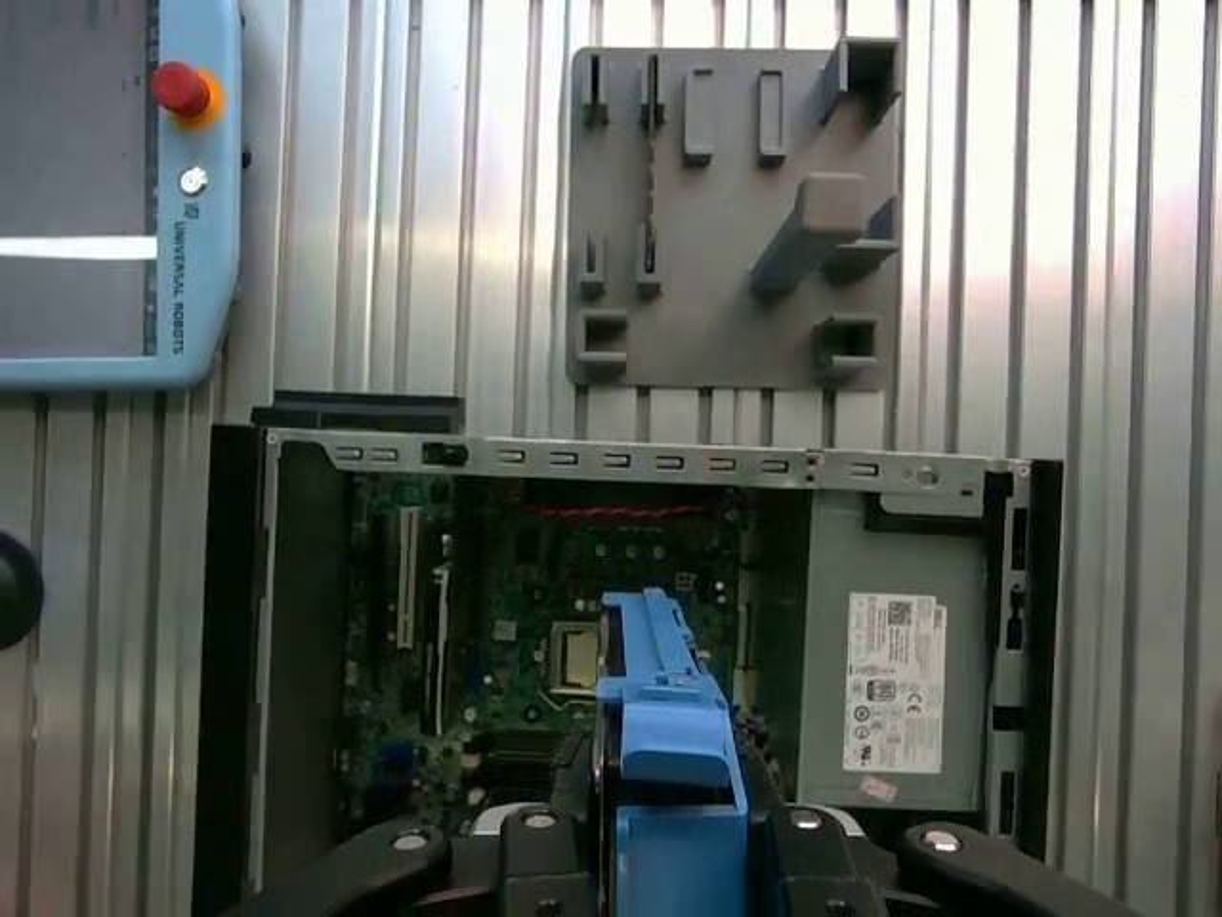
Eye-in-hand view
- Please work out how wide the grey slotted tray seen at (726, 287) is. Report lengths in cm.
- Maybe 20.1 cm.
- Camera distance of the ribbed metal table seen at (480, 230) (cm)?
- Somewhere near 48.8 cm.
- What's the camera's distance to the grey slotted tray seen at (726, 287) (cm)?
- Maybe 47.9 cm.
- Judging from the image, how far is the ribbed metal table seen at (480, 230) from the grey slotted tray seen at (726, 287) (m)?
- They're about 0.163 m apart.
